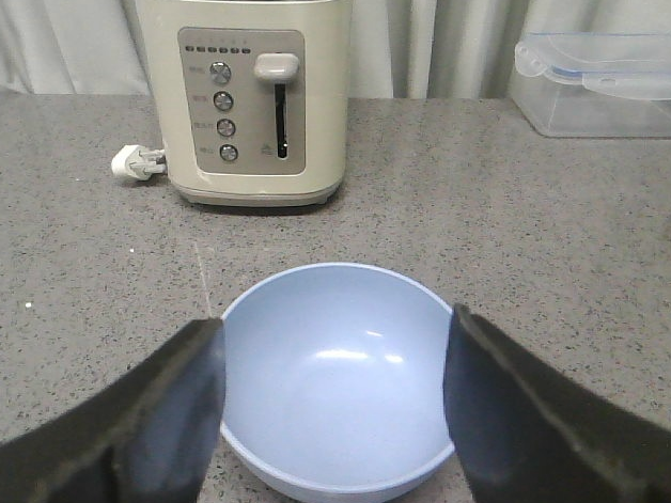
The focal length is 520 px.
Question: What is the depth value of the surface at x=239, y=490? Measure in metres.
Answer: Roughly 0.27 m

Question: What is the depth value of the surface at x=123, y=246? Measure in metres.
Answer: Roughly 0.41 m

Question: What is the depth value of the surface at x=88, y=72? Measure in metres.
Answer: Roughly 0.61 m

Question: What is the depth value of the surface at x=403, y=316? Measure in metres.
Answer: Roughly 0.31 m

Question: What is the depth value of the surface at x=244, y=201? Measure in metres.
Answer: Roughly 0.42 m

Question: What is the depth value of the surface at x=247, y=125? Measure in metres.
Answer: Roughly 0.38 m

